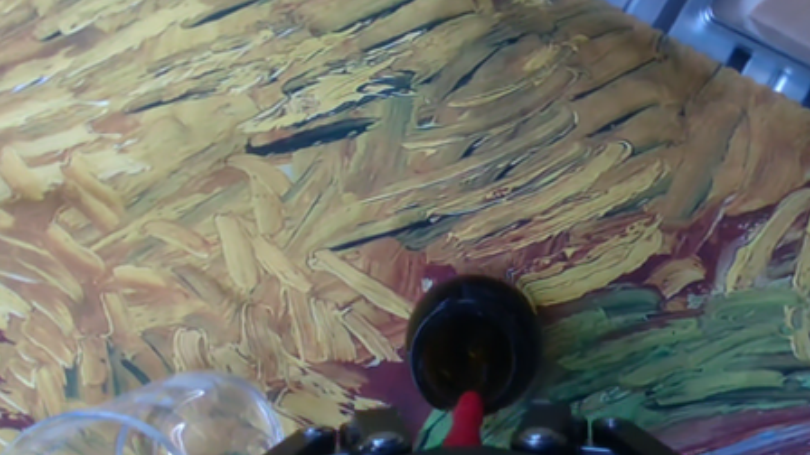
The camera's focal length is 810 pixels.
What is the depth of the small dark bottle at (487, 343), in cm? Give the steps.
Physical size ~ 5.2 cm
Opposite edges: (405, 340), (539, 346)
Apparent size = sqrt((539 - 405)**2 + (346 - 340)**2) = 134 px
Depth = focal length * physical size / apparent size = 810 * 5.2 / 134 = 31.4 cm
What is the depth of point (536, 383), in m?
0.390
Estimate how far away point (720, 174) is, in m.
0.389
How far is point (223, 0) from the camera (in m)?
0.405
